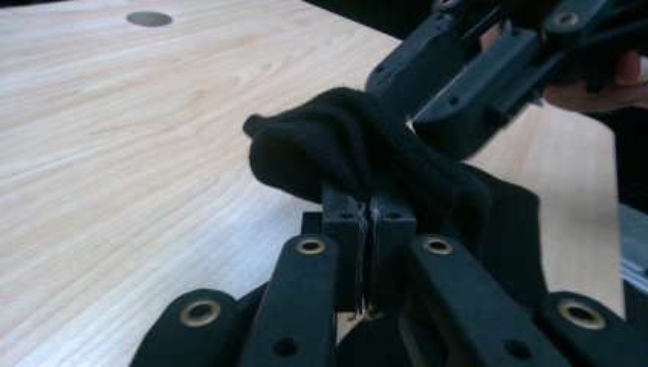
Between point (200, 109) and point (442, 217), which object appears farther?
point (200, 109)

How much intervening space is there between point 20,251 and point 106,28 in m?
0.298

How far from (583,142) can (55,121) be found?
49.3 cm

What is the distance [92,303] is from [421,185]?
161 millimetres

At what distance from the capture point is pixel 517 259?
0.698 feet

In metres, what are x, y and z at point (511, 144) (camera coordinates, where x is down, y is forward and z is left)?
(-0.039, 0.330, -0.187)

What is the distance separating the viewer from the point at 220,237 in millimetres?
193

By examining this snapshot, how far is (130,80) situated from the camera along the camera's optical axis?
295mm

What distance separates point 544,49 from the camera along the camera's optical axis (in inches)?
4.49

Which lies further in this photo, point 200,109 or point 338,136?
point 200,109

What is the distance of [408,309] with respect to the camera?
7.9 centimetres

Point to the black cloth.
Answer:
(359, 144)

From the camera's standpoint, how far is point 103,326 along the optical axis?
0.489 feet

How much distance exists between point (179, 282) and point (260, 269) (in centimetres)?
4.2

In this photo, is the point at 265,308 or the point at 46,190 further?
the point at 46,190

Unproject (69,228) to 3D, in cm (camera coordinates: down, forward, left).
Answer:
(2.5, 18.1, 14.0)

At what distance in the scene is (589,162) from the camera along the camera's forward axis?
33.0 centimetres

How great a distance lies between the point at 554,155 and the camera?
0.328 metres
